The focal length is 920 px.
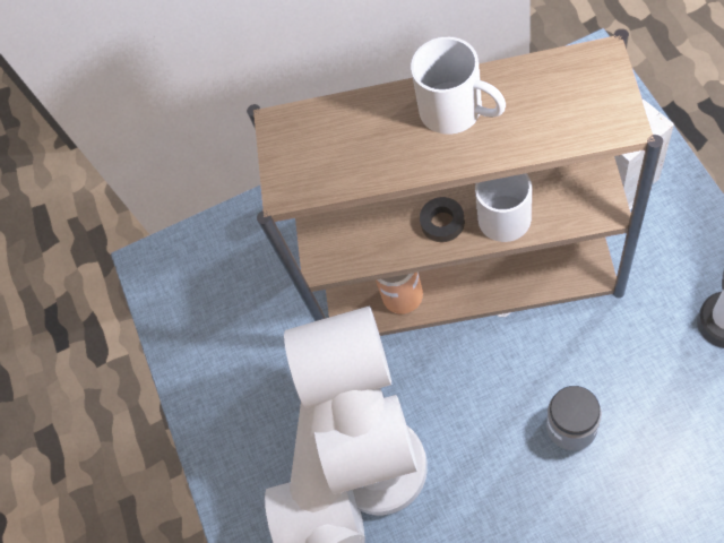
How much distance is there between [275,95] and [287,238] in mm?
469

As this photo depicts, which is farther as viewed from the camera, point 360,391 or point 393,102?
point 360,391

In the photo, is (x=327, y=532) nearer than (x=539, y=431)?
Yes

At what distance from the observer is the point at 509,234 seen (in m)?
1.25

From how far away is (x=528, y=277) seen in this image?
1.47 metres

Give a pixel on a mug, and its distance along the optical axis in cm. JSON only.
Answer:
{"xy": [502, 199], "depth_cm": 129.1}

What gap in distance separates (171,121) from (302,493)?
91.0 centimetres

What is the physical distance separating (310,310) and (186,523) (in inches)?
44.43

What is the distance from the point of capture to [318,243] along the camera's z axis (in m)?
1.31

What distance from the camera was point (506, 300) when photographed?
146.3 cm

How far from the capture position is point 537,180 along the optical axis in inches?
51.13

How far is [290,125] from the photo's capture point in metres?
1.14

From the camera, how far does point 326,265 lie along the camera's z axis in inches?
51.06

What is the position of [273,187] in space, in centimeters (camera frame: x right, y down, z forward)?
(-10.7, -10.2, 110.8)

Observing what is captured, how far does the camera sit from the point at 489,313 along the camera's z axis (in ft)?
4.80

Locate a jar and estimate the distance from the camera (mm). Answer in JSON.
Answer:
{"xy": [574, 417], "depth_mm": 1289}

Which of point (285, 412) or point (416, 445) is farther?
point (285, 412)

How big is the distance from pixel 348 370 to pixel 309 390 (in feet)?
0.19

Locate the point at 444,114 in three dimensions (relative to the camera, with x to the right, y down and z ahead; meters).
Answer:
(0.095, -0.181, 1.063)
